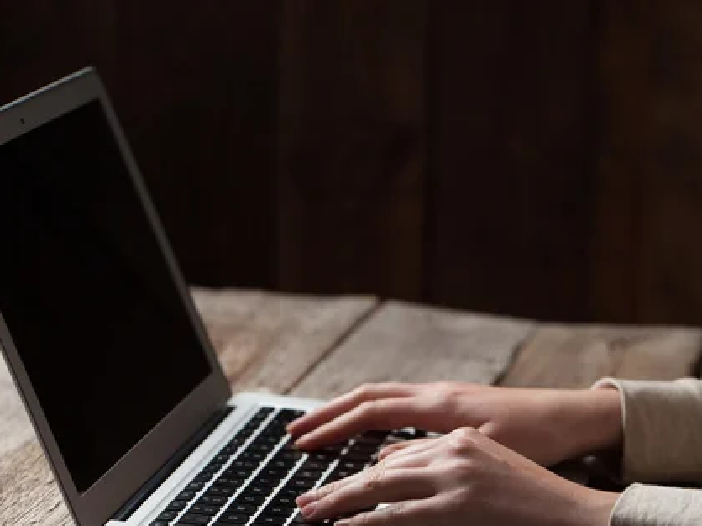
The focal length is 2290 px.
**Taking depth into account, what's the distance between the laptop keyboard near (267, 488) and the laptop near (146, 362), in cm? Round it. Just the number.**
12

